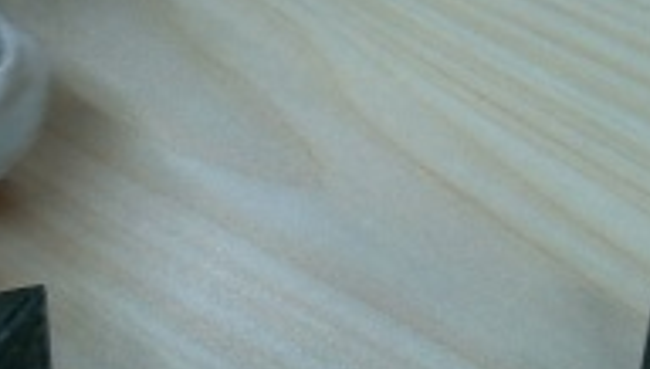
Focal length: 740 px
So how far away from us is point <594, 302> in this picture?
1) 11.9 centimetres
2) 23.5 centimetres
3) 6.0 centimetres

1)

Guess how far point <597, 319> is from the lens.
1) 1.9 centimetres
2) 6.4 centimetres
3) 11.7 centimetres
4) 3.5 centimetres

3)

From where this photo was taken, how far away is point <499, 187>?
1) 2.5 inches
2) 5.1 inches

2)

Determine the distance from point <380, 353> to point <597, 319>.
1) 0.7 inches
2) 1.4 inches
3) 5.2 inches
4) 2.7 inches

2)

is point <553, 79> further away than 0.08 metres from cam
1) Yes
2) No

1)

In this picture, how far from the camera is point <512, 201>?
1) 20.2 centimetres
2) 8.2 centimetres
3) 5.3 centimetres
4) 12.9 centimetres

4)

